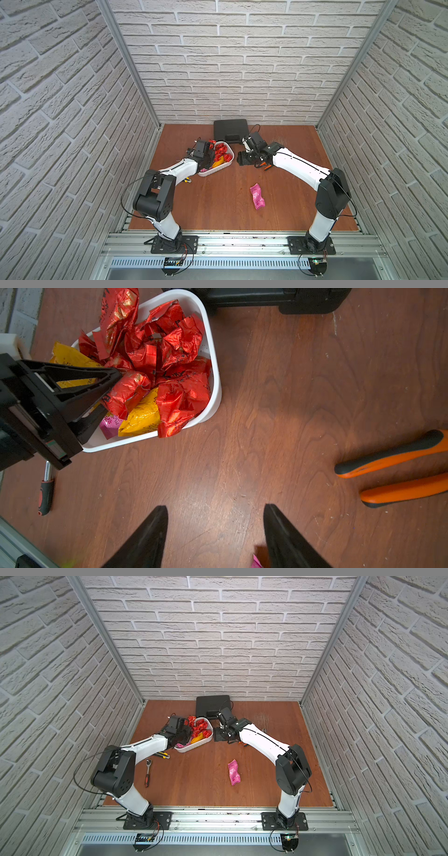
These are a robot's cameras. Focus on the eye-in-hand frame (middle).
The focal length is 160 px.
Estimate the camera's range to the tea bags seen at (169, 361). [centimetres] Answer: 20.3 cm, roughly.
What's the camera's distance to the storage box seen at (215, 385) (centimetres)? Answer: Looks like 17.3 cm.
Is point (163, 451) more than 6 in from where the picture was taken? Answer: Yes
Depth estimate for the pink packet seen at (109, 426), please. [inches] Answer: That's 10.2 in.
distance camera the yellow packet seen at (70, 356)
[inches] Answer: Depth: 8.1 in.
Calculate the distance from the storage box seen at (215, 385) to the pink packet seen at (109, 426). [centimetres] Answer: Somewhere around 20.1 cm.
